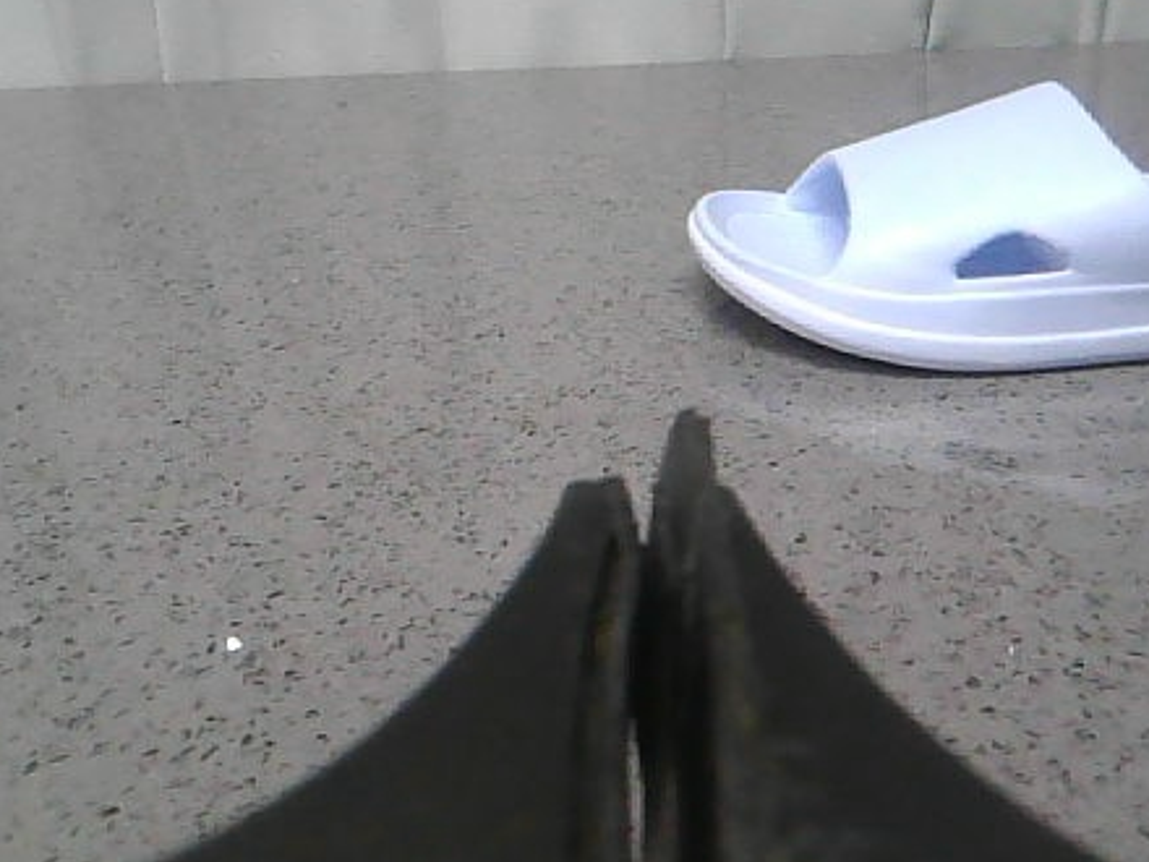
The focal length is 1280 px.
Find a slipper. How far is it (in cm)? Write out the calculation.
Location: (988, 236)
Edges: (1080, 105), (1101, 362)
Span in the image = sqrt((1101 - 1080)^2 + (362 - 105)^2) = 258 px
Physical span ≈ 7.6 cm
Distance = focal length * physical span / span in the image = 1280 * 7.6 / 258 = 37.7 cm
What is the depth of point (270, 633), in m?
0.26
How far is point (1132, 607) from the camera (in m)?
0.26
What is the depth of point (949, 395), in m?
0.34
